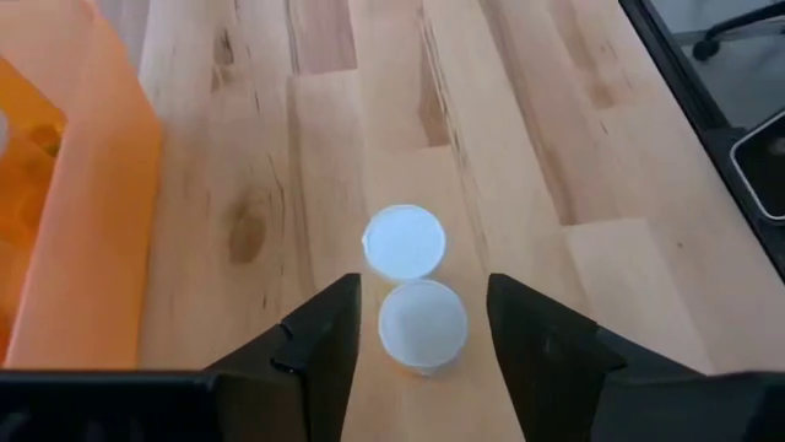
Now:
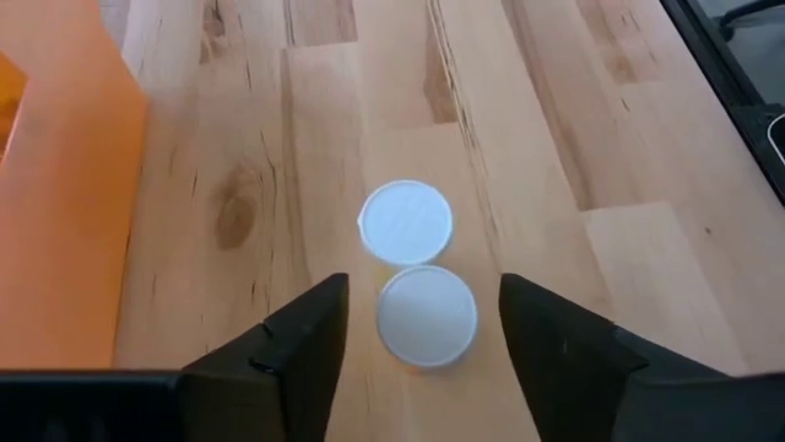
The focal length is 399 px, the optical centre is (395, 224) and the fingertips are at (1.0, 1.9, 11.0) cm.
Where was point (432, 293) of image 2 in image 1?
[428, 305]
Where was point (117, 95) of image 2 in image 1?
[138, 124]
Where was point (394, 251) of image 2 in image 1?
[394, 267]
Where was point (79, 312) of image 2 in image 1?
[109, 318]
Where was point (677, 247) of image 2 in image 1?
[652, 260]
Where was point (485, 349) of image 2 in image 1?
[474, 353]
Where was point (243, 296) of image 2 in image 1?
[255, 307]
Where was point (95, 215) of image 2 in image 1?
[120, 234]
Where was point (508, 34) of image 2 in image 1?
[496, 63]
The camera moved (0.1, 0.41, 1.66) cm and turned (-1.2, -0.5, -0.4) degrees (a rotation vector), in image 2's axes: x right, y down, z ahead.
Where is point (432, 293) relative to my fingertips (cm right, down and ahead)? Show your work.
Same point in image 1: (428, 305)
Lens distortion: small
Corrected for the turn = (428, 305) rotated by (1.2, 0.5, 0.4) degrees = (431, 297)
Disparity in y = 297 - 293 = 4 px, too small to triangulate
Depth by eye ≈ 10.4 cm
Right of the camera = (x - centre x) × depth / focal length = (432 - 395) × 10.4 / 399 = 1.0 cm
Down from the camera = (y - centre y) × depth / focal length = (293 - 224) × 10.4 / 399 = 1.8 cm
From the fingertips = (right, down, depth) - fingertips = (1.0, 1.8, 10.4) - (1.0, 1.9, 11.0) = (0.0, -0.1, -0.6) cm
Would the fingertips close on that exact spot? yes
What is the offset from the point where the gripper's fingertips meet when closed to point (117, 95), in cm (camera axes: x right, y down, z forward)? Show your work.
Same point in image 1: (138, 124)
Lens distortion: small
Corrected for the turn = (138, 124) rotated by (1.2, 0.5, 0.4) degrees = (142, 114)
Disparity in x = 142 - 117 = 25 px
Pixels from centre = 142 - 395 = -253 px
Depth = (focal length × move right - pixels from centre × move ahead) / disparity = (399 × 0.1 - (-253) × 1.66) / 25 = (39.9 - (-419.98)) / 25 = 459.88 / 25 = 18.4 cm
Right of the camera ≈ -13.0 cm
Down from the camera ≈ -6.1 cm
From the fingertips = (right, down, depth) - fingertips = (-13.0, -6.1, 18.4) - (1.0, 1.9, 11.0) = (-14.0, -8.0, 7.4) cm
Would the fingertips close on that exact spot? no
